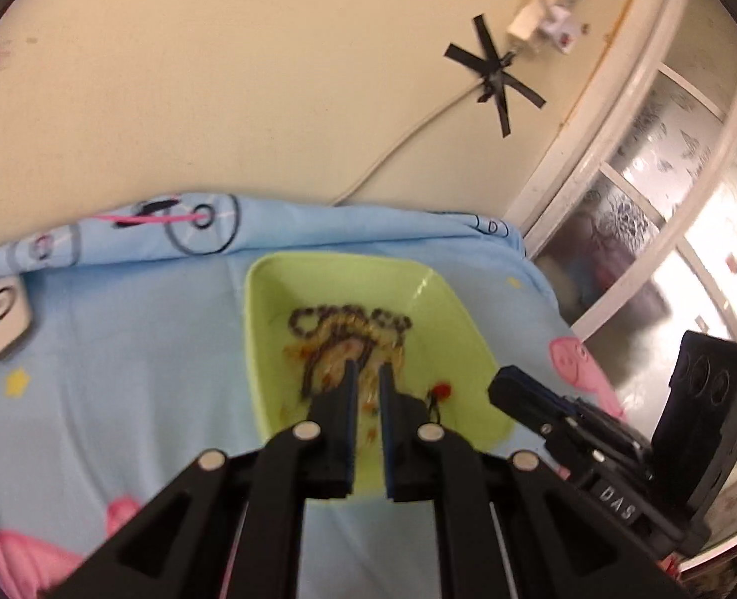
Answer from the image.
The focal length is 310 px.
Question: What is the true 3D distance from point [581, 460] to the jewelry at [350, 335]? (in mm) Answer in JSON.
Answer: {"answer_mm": 194}

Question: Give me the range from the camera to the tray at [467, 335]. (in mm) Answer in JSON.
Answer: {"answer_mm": 248}

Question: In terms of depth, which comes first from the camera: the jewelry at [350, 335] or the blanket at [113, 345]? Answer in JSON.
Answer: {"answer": "blanket"}

